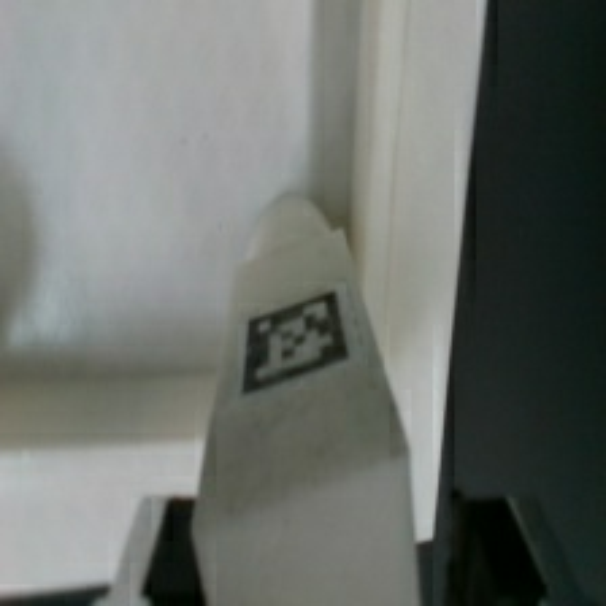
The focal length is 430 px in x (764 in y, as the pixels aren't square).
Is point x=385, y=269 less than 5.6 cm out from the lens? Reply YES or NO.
NO
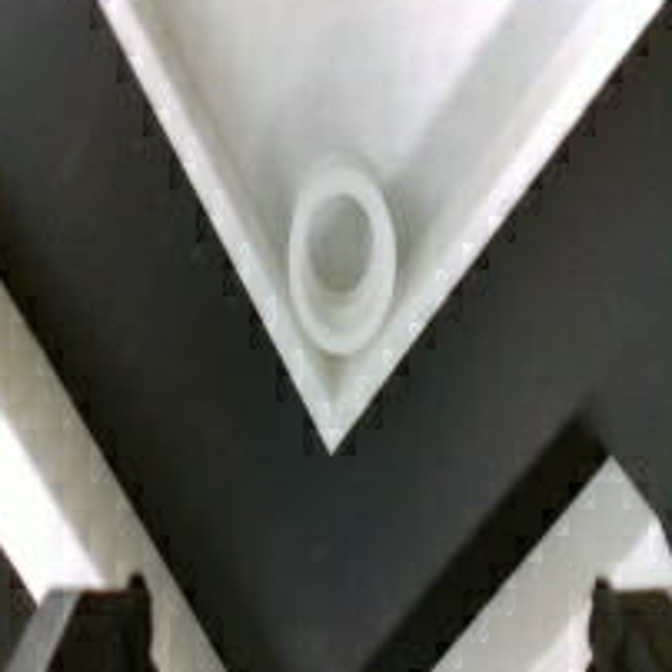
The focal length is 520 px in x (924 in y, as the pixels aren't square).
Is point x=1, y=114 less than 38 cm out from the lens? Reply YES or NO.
YES
